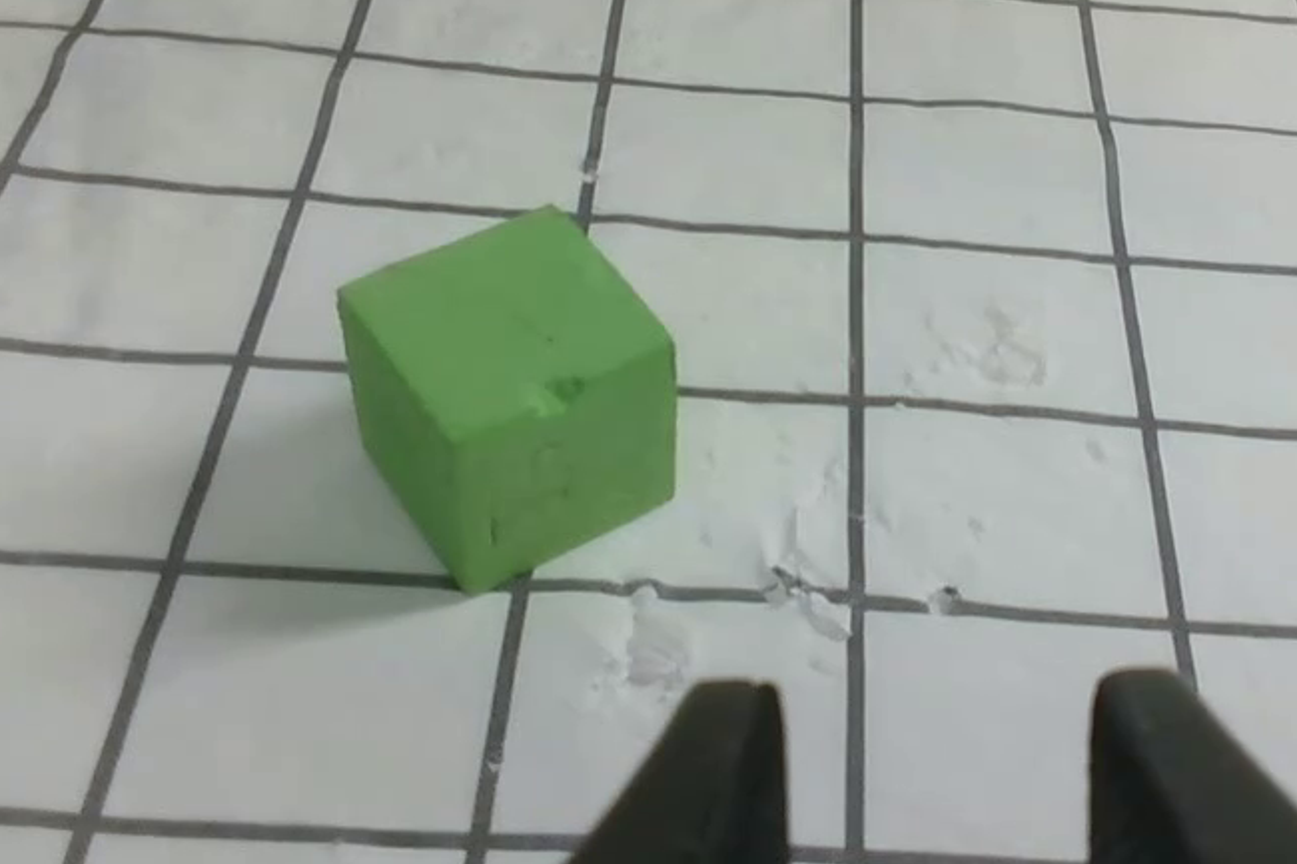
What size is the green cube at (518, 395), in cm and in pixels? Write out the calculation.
Real size ≈ 4.7 cm
Edge pixels: (450, 242), (584, 543)
Size in pixels = √((584 − 450)² + (543 − 242)²) = 329 px
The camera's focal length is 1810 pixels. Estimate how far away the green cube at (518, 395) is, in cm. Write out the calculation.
Depth = focal length × real size ÷ size in pixels = 1810 × 4.7 ÷ 329 = 25.9 cm
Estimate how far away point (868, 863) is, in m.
0.231
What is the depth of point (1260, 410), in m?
0.295
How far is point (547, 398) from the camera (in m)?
0.237
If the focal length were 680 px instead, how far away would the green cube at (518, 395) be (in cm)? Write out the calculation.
Depth = focal length × real size ÷ size in pixels = 680 × 4.7 ÷ 329 = 9.7 cm
